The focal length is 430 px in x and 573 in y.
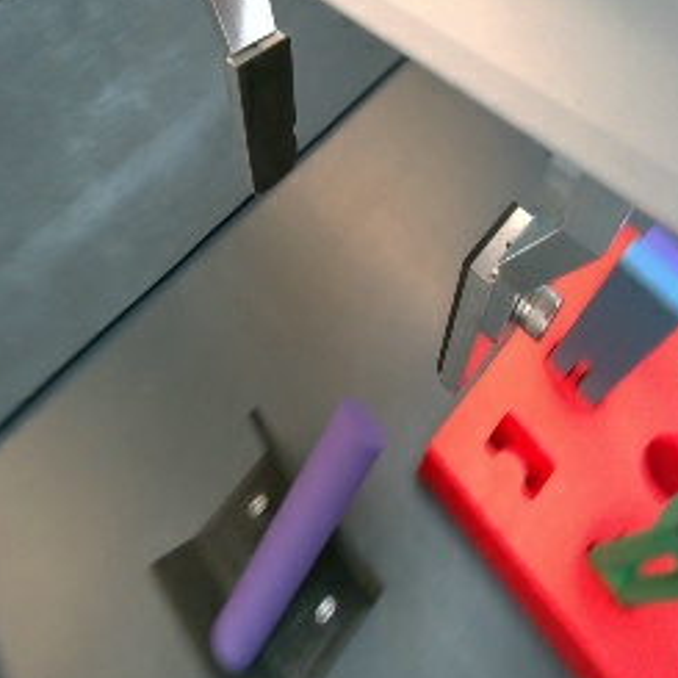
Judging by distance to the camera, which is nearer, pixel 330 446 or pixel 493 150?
pixel 330 446

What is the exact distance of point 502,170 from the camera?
453 mm

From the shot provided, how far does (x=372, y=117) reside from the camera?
48.1cm

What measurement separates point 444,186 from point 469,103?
9.9cm

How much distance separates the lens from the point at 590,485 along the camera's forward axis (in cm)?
29.2

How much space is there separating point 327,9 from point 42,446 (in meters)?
0.42

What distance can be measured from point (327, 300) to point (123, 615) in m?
0.25

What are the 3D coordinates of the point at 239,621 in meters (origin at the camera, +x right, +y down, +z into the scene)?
(-0.062, 0.132, 0.267)

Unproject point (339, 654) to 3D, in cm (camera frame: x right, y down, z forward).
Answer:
(0.0, 16.4, 29.7)

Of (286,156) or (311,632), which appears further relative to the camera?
(311,632)

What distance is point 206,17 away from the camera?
404mm

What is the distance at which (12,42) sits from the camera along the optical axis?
1.115ft

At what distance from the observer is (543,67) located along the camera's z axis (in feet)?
0.23

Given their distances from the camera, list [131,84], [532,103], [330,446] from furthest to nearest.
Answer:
[131,84] > [330,446] > [532,103]

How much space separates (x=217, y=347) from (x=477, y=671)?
27.9cm

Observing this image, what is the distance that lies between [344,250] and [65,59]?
0.27 meters

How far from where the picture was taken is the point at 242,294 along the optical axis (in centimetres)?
40.5

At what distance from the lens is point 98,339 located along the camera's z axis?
0.39 m

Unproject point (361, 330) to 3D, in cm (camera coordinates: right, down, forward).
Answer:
(2.0, -0.6, 39.1)

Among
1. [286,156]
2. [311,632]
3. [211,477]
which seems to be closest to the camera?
[286,156]

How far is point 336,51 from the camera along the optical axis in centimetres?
46.7

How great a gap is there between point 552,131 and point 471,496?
25.0cm
